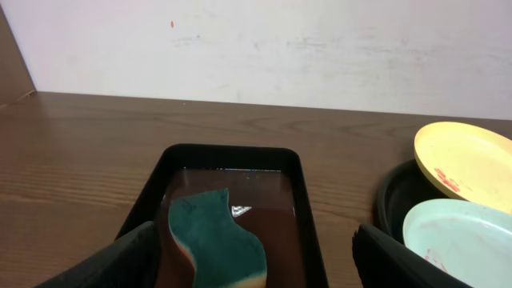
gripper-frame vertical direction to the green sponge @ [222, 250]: down
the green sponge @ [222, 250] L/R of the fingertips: left
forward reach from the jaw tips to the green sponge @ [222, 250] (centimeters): 10.2
